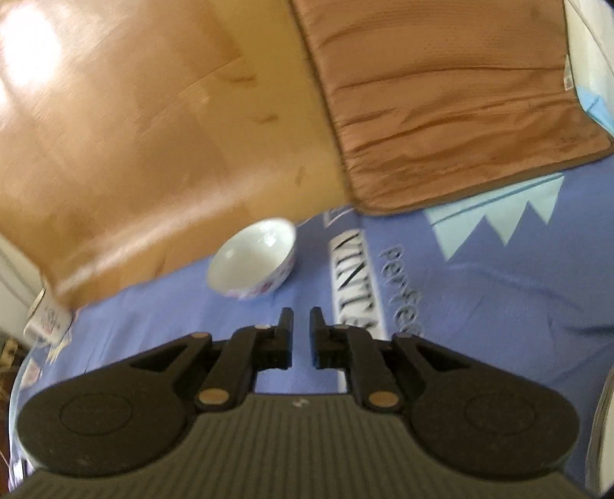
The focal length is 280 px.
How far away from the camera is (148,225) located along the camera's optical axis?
1.281ft

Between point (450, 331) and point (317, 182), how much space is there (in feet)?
0.77

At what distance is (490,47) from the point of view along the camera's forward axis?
20.7 cm

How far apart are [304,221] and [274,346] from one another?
0.754 ft

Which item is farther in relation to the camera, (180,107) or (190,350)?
(180,107)

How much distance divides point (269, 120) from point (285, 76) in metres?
0.06

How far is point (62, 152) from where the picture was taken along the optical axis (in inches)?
11.44

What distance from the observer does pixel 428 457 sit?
0.123ft

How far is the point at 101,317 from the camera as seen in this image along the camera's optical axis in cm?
36.3

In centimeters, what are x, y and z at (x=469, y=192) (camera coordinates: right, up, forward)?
(15.0, 5.2, 23.2)

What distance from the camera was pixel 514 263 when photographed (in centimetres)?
16.7

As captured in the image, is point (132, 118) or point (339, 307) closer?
point (339, 307)

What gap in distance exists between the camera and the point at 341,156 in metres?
0.32

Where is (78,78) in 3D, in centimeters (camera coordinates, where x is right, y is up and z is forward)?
(-28.3, 21.3, 22.3)

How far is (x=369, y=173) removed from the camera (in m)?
0.30

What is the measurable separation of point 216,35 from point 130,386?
1.012ft

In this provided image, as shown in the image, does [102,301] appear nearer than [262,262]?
No

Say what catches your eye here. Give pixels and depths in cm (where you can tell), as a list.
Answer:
- brown cushion [441,95]: 25.5 cm
- white mug [47,320]
